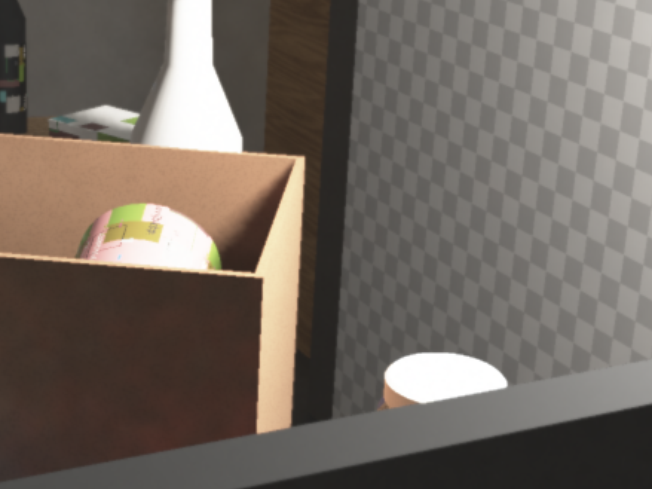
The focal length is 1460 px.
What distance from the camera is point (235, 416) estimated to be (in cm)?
68.6

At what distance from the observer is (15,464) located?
703 millimetres

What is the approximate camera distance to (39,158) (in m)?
0.858

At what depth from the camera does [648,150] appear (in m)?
1.181

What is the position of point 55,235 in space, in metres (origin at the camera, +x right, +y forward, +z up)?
(-0.162, 0.873, 0.005)

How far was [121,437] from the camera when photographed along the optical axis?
0.694m

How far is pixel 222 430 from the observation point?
0.688 m

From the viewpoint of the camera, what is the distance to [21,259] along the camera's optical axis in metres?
0.668

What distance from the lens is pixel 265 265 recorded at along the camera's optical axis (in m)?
0.676

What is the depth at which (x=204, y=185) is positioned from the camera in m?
0.856
